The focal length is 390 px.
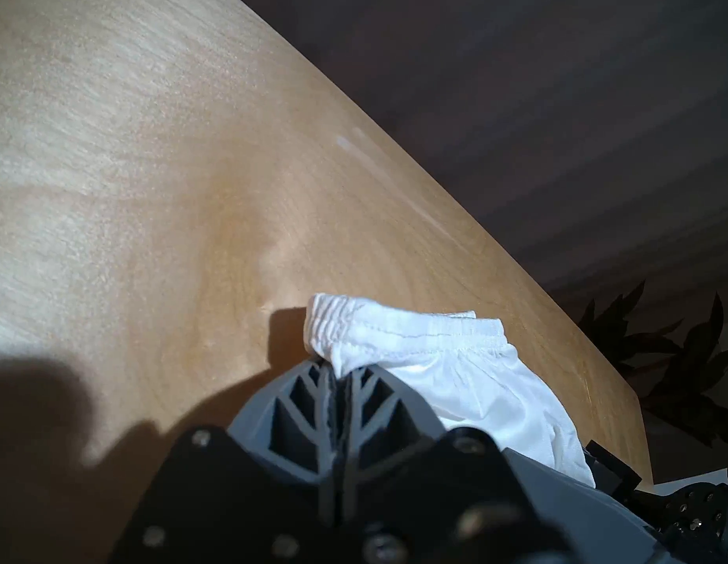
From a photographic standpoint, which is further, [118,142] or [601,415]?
[601,415]

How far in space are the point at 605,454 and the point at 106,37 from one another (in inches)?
12.72

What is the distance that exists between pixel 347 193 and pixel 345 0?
0.653 meters

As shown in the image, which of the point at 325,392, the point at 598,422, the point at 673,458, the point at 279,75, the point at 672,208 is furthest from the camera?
the point at 673,458

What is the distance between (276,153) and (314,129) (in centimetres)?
3.7

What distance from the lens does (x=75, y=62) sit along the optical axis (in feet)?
0.342

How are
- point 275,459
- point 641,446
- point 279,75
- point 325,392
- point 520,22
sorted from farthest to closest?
1. point 520,22
2. point 641,446
3. point 279,75
4. point 325,392
5. point 275,459

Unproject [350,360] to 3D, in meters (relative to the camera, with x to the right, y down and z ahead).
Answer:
(-0.004, 0.025, 0.122)

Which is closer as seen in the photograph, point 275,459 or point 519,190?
point 275,459

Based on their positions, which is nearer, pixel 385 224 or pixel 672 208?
pixel 385 224

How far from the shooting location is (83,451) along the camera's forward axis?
8.0 cm

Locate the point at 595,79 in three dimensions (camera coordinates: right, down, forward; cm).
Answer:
(47.0, -40.1, 69.9)

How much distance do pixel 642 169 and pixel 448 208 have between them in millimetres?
852

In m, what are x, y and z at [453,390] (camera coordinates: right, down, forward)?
(0.035, 0.043, 0.151)

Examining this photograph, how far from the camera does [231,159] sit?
0.467 ft

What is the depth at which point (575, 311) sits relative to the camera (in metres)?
1.220

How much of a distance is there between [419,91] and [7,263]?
0.831 meters

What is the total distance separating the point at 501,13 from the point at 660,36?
0.318 metres

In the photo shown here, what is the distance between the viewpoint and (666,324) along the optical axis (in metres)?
1.055

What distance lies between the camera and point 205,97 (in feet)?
0.469

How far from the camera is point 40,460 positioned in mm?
72

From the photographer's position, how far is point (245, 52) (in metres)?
0.170

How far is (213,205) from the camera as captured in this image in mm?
130
